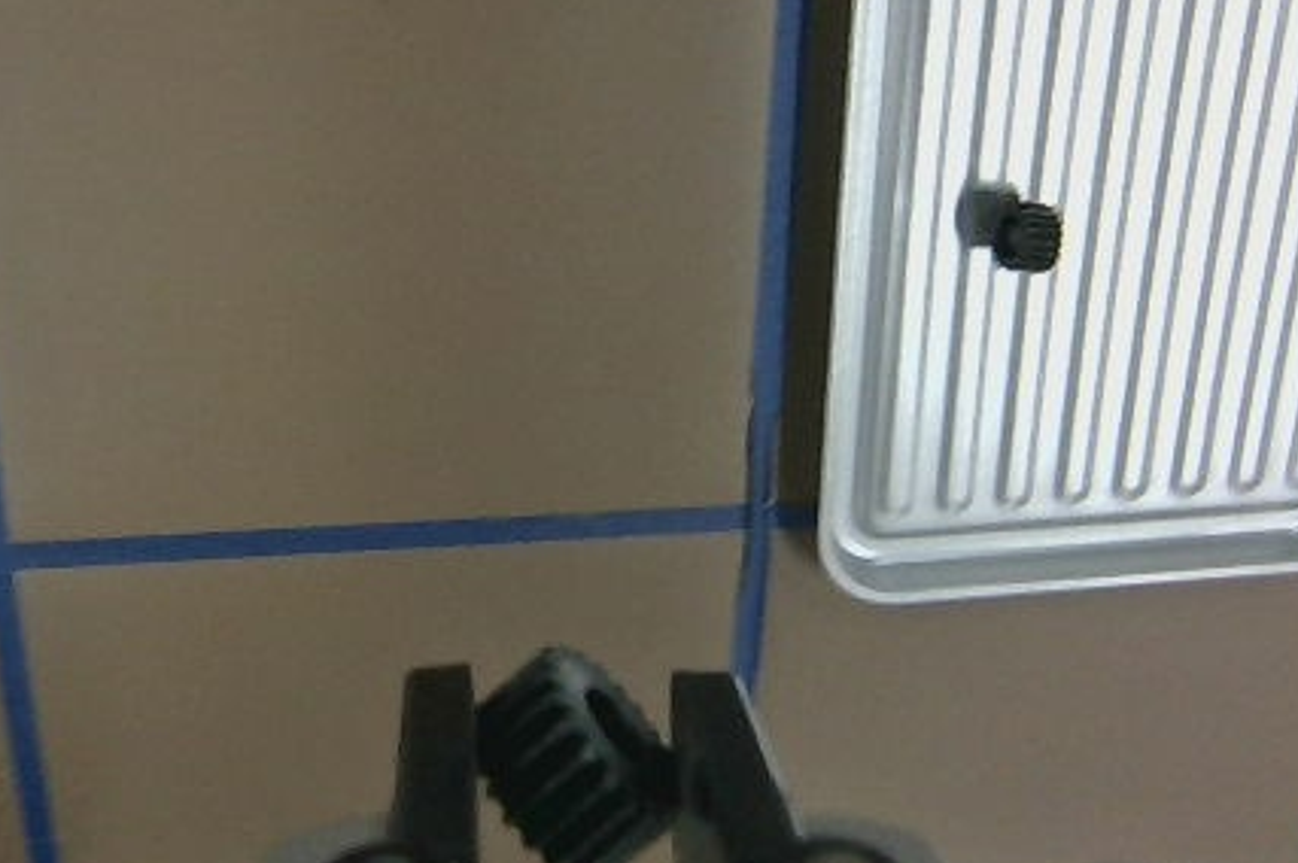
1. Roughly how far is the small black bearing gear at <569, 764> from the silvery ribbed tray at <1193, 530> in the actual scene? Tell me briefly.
Estimated: 408 millimetres.
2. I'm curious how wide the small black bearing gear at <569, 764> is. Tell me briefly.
It measures about 19 millimetres.
